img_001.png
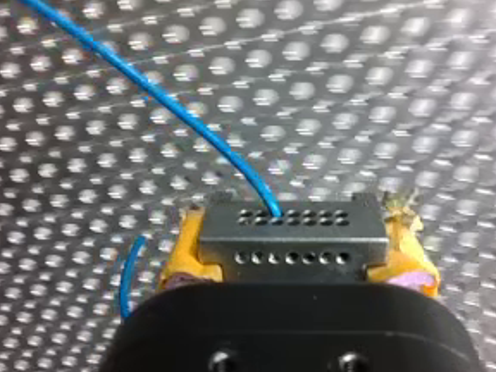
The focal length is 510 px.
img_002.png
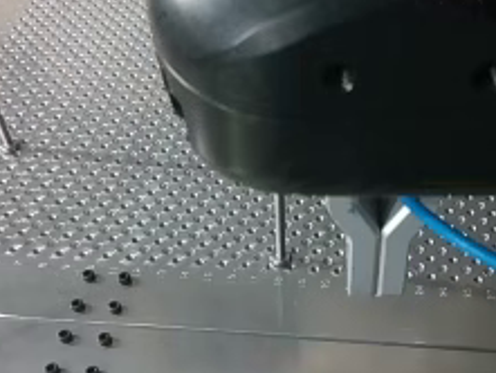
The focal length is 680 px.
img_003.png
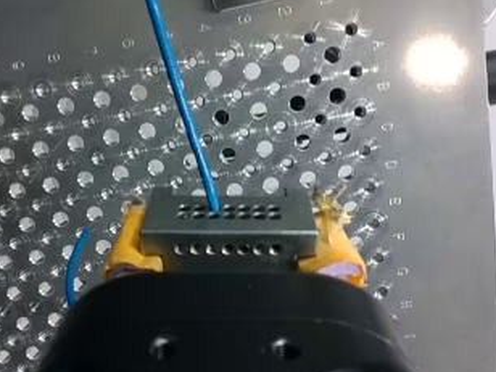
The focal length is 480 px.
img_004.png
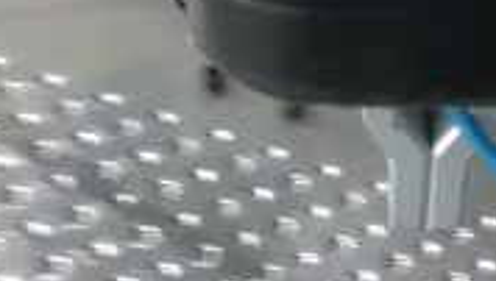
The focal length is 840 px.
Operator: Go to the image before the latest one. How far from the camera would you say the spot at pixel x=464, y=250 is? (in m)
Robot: Depth: 0.267m.
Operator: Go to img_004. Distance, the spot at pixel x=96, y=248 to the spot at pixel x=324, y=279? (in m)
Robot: Roughly 0.071m.
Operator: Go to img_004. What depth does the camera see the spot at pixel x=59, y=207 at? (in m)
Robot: I'd estimate 0.273m.
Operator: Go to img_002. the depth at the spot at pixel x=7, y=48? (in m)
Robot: The spot at pixel x=7, y=48 sits about 0.845m away.
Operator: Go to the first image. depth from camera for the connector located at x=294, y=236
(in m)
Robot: I'd estimate 0.118m.
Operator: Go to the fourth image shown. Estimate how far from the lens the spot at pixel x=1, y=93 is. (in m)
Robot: It's roughly 0.300m from the lens.
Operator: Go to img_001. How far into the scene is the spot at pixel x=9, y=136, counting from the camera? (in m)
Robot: 0.324m, roughly.
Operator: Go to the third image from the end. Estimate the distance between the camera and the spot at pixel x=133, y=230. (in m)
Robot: It's about 0.625m away.
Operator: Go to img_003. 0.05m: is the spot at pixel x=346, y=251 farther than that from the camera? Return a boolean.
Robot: True
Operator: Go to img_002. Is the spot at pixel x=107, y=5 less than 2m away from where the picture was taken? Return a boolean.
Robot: True
